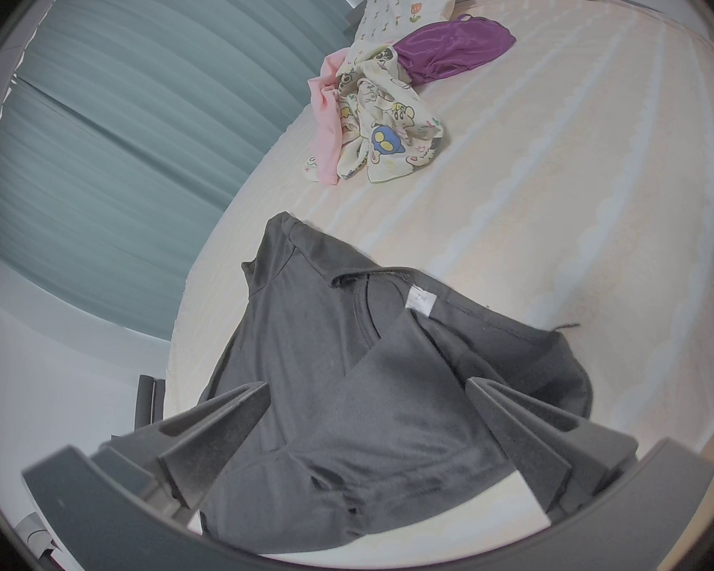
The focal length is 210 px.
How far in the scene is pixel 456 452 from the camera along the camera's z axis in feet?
0.322

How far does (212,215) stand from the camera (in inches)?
54.49

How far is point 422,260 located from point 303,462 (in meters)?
0.208

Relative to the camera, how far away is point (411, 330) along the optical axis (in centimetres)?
14.5

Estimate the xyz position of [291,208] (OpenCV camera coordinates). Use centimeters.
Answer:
(-12.5, -14.5, 38.5)

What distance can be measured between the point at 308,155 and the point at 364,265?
1.360 feet

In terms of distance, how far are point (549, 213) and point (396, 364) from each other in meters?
0.152

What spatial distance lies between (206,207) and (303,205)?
1460mm

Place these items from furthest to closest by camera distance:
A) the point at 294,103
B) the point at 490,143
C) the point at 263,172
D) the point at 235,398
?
the point at 294,103
the point at 263,172
the point at 490,143
the point at 235,398

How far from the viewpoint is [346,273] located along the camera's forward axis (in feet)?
0.592

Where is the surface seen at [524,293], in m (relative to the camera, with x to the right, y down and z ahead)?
(0.104, 0.006, 0.113)

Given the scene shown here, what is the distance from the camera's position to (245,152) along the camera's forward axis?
1.190 metres

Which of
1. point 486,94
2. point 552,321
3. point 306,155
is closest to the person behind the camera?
point 552,321

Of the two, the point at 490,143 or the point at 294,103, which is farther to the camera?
the point at 294,103

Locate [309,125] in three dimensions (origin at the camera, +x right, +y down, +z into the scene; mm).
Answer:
(-167, -542, 618)

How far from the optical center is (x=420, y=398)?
126mm

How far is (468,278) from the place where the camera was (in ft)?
0.461

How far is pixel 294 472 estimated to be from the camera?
163 millimetres

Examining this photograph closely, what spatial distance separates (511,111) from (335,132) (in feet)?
0.716

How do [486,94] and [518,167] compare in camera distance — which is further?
[486,94]

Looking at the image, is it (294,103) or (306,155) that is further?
(294,103)

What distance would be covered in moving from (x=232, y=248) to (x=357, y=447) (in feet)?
2.070

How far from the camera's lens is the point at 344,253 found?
210mm
